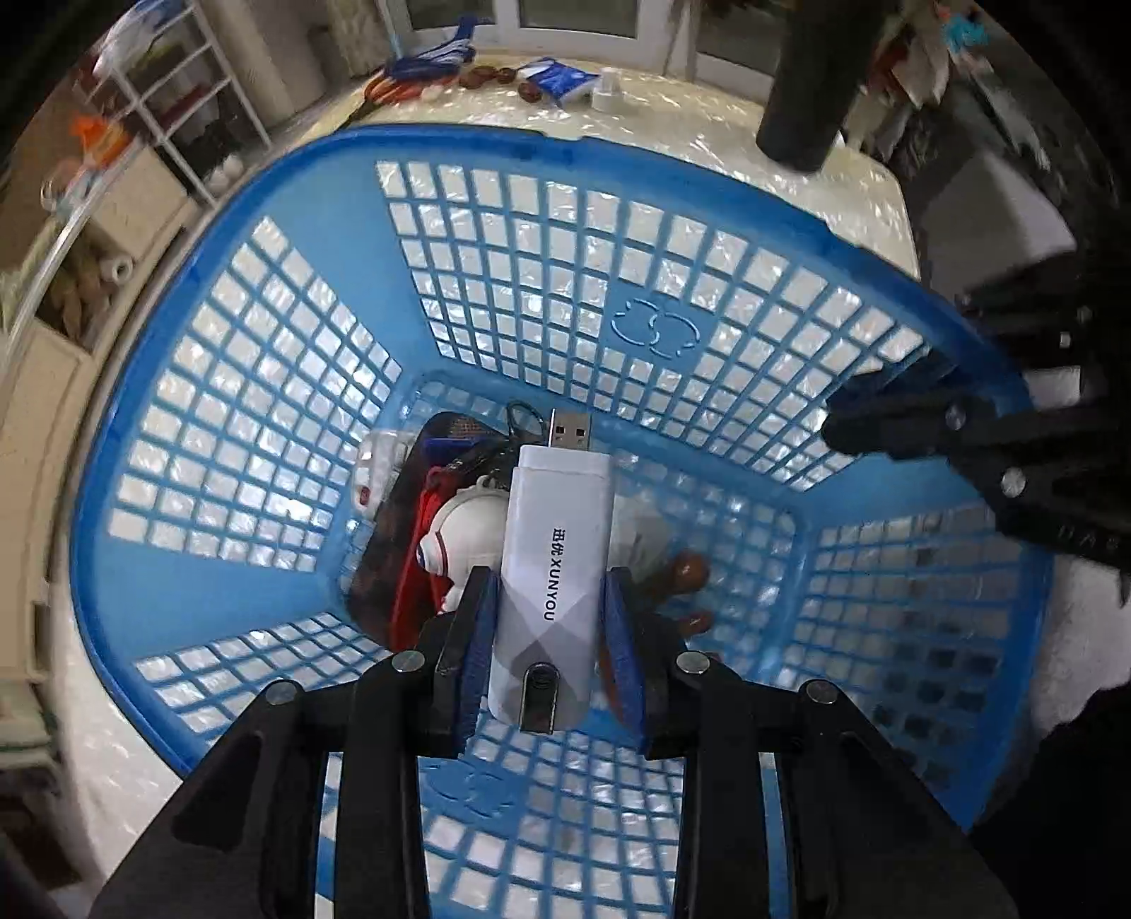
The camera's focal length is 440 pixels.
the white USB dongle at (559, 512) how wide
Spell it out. three centimetres
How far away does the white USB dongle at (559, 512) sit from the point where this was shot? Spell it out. twelve centimetres
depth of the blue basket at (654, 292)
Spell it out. twelve centimetres
